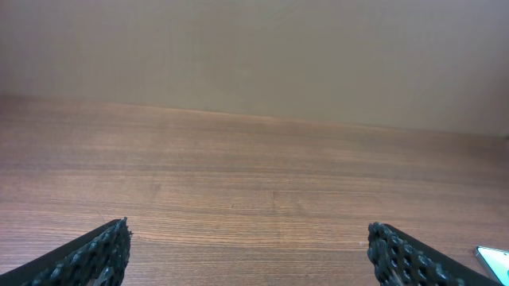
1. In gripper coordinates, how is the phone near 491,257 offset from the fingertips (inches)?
11.6 inches to the right / 7.7 inches down / 6.0 inches forward
